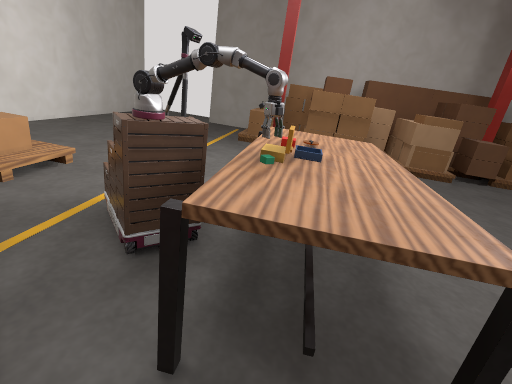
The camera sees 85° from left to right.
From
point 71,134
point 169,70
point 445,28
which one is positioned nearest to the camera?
point 169,70

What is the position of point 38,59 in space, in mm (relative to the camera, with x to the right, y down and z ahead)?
(-3765, -2294, 4792)

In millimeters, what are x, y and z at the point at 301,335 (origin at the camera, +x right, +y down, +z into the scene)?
(226, 713, 1376)

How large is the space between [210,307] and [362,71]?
272.49 inches

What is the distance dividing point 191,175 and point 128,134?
451mm

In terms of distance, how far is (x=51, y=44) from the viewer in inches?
195.77

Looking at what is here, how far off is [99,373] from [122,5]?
7882mm

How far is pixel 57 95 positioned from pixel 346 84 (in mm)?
5532

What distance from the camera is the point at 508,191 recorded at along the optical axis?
4981 millimetres

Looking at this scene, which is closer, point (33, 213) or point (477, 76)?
point (33, 213)

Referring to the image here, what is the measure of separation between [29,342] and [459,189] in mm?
5581

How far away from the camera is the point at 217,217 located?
0.783m

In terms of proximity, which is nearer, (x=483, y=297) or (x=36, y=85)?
(x=483, y=297)

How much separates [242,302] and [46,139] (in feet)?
13.150

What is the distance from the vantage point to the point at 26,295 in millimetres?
1367

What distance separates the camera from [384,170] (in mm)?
1546

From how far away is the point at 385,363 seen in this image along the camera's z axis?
1.294 meters

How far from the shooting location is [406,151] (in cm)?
506.8

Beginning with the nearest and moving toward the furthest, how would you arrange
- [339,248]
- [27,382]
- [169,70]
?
[339,248]
[27,382]
[169,70]

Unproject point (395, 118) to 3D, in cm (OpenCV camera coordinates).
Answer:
(321.2, -169.2, 637.3)

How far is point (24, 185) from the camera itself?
8.159 ft

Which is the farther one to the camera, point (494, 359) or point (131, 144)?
point (131, 144)

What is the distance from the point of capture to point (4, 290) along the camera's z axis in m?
1.377
